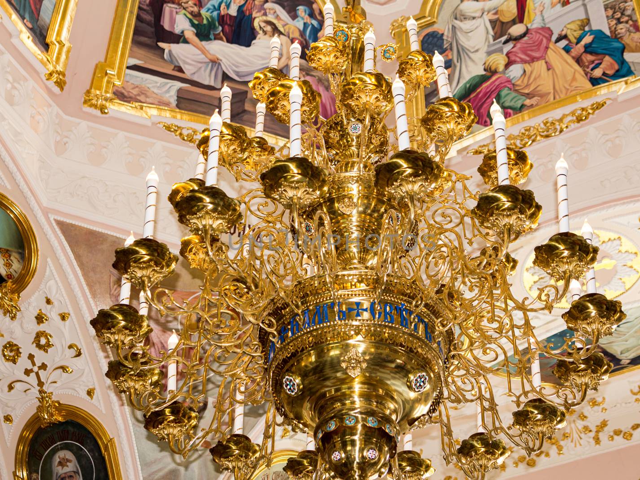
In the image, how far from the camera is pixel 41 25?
6.57m

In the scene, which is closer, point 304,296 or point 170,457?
point 304,296

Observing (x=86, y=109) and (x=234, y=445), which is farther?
(x=86, y=109)

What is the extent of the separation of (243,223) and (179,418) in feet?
3.10

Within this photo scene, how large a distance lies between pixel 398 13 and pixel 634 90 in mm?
2251

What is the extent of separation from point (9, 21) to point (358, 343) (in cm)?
404

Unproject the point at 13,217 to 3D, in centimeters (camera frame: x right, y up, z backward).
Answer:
(-230, 17, -657)

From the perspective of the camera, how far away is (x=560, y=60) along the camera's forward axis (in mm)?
6993

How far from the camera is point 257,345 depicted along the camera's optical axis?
4094 millimetres

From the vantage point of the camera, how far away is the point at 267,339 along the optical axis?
3818 mm

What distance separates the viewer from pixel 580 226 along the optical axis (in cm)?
679

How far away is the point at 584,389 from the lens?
3.76 m

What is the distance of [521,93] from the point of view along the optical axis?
7.07 meters

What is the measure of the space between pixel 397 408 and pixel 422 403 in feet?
0.44

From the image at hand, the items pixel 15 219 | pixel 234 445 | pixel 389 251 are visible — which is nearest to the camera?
pixel 389 251

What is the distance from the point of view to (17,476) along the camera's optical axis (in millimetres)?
7007

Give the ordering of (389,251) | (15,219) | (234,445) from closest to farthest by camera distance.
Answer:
(389,251) → (234,445) → (15,219)

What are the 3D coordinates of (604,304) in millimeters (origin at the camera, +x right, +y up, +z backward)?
(1152, -260, -3512)

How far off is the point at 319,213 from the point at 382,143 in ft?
2.86

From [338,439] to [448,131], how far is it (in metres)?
1.49

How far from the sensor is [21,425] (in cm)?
709

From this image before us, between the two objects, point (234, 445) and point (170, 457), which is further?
point (170, 457)

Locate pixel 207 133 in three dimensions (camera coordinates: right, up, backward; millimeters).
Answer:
(-559, 527, -4335)
